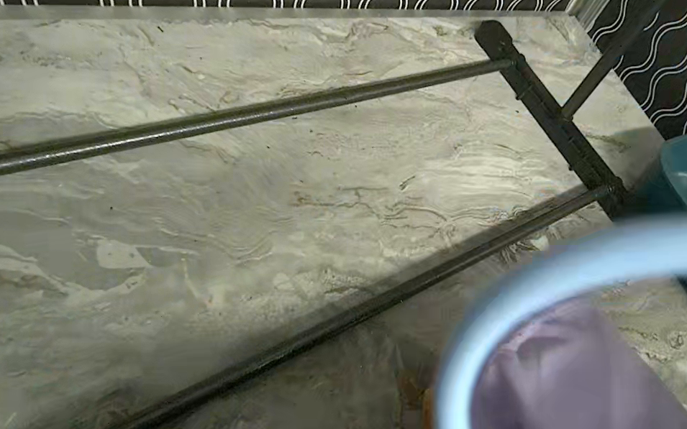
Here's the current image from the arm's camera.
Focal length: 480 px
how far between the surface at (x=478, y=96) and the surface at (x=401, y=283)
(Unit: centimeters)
26.0
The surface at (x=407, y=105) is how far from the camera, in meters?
0.505
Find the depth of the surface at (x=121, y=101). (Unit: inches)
16.8
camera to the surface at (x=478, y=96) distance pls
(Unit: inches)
21.3
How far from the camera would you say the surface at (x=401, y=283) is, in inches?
15.5
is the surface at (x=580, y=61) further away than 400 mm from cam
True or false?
True
